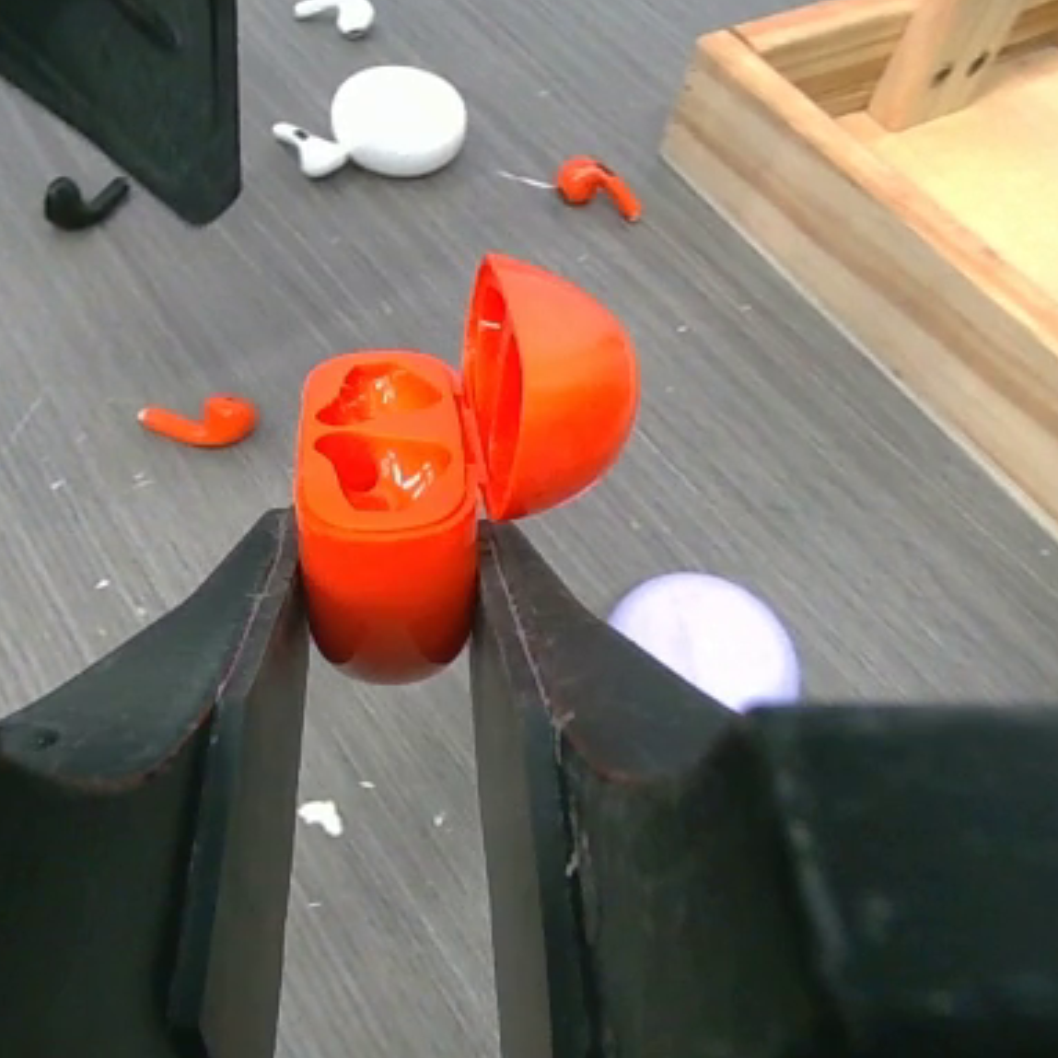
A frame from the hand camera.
Jaw opening for the white disc at (399, 120)? Roughly is fine. -> Close to 5 centimetres.
Which sits further from the lens, the white earbud at (354, 12) or the orange-red charging case at (410, 440)? -> The white earbud is farther.
Along the viewing direction, how far away is the white disc at (399, 120)? Roughly is fine. -> 39 centimetres.
